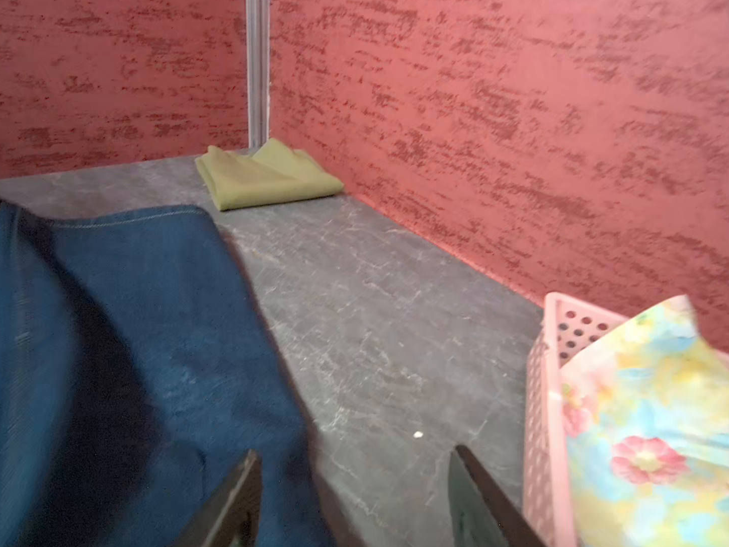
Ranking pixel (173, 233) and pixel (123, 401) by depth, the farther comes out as pixel (173, 233).
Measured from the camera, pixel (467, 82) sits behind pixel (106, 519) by 28.0 cm.
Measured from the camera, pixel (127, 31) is 57.1 cm away.
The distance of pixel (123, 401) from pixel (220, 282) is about 14.4 cm.
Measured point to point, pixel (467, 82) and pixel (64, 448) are 55.1 cm apart.
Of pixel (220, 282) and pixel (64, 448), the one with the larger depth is pixel (220, 282).
